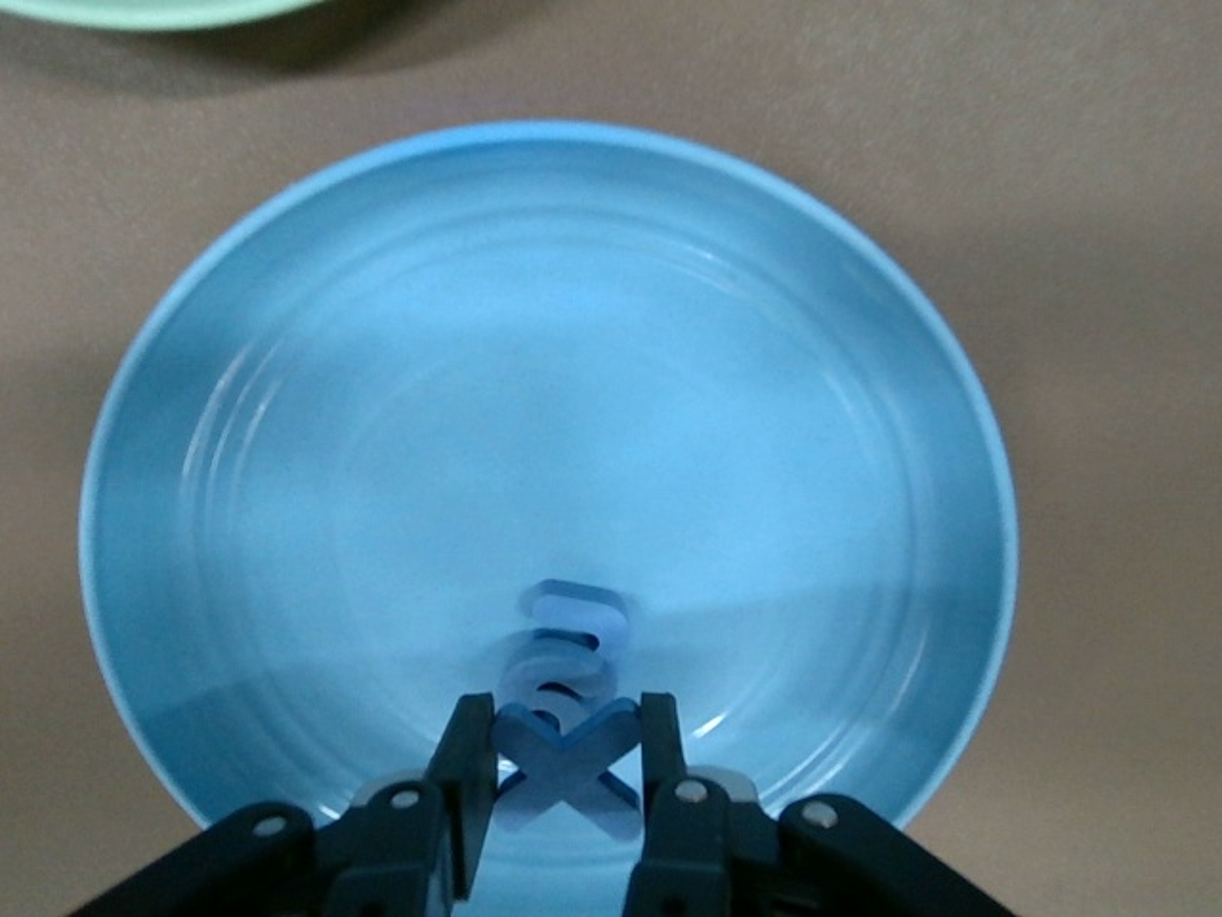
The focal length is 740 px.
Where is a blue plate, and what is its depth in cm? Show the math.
Pixel: (499, 358)
Edge pixels: (86, 473), (1006, 471)
Size in the image = √((1006 - 86)² + (473 - 471)²) = 920 px
Physical size ≈ 18.6 cm
Depth = focal length × physical size / size in the image = 740 × 18.6 / 920 = 15.0 cm
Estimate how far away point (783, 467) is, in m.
0.17
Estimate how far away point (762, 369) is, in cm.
16.2
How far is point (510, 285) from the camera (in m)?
0.15
